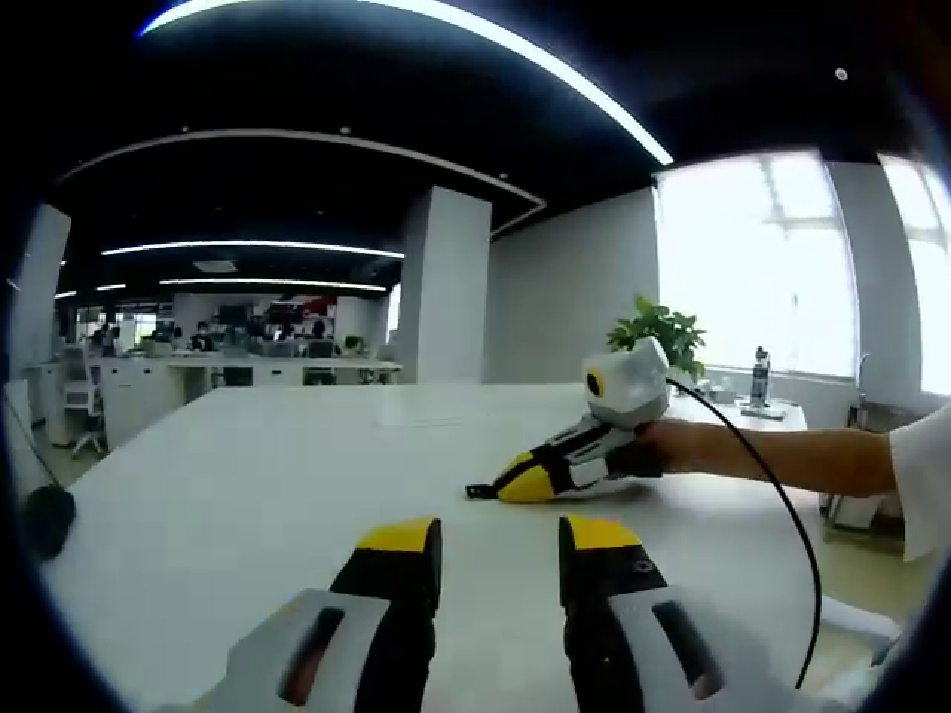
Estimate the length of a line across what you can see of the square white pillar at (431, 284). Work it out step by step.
Real span ≈ 89.2 cm
Endpoints: (401, 283), (485, 288)
Span in the image = √((485 − 401)² + (288 − 283)²) = 84 px
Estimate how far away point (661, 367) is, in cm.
25.7
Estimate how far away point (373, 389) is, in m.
0.882
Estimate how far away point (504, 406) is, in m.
0.769
